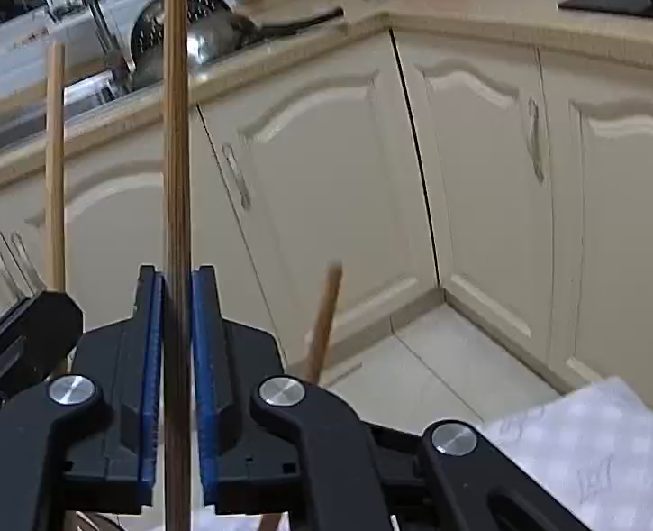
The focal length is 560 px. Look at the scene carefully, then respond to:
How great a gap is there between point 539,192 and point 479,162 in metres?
0.157

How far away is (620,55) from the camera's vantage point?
23.83 inches

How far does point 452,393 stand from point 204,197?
0.705 metres

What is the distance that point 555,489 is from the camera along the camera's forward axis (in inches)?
11.25

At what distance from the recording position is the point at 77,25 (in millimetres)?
1247

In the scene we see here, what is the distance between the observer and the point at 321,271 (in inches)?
48.63

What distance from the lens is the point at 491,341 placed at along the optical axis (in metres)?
1.327

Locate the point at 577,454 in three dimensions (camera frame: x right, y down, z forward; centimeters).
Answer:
(15.5, 11.8, 29.8)

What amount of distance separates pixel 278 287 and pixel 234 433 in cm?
112.1

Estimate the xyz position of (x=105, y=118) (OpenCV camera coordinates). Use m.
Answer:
(-0.381, -0.252, 0.888)

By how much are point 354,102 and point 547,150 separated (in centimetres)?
42.0

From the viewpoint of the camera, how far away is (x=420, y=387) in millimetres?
1280

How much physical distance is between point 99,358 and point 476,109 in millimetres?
956

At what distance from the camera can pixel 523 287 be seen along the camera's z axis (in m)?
1.091

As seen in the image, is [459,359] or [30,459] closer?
[30,459]

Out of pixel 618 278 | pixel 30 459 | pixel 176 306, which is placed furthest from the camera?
pixel 618 278

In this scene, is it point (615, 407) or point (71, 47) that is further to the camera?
point (71, 47)

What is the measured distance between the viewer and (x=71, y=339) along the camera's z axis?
0.142 metres

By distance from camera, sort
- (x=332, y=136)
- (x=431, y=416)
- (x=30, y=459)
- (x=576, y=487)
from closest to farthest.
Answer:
1. (x=30, y=459)
2. (x=576, y=487)
3. (x=332, y=136)
4. (x=431, y=416)

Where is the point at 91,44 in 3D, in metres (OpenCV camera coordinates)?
(-0.607, -0.574, 1.281)

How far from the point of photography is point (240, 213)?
107.5 cm

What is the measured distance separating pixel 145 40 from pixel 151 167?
38.9 cm

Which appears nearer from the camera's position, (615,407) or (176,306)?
(176,306)
